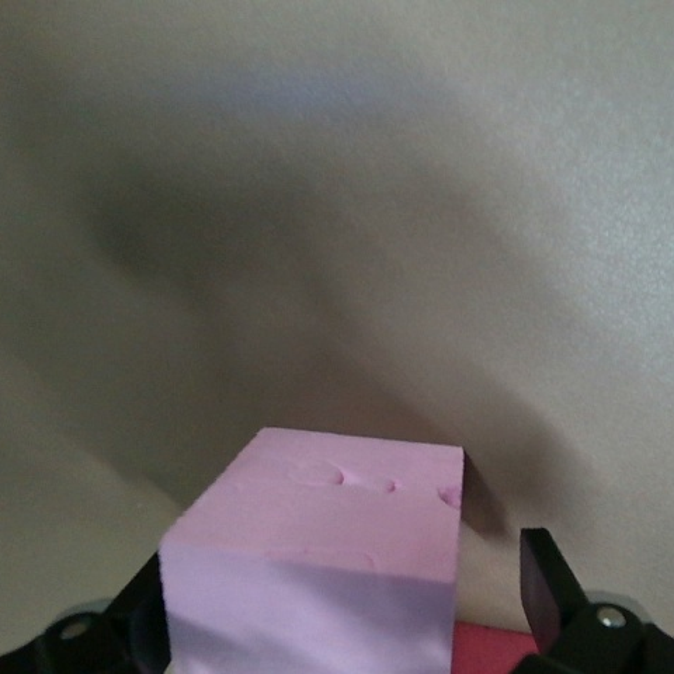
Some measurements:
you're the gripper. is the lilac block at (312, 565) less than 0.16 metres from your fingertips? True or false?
true
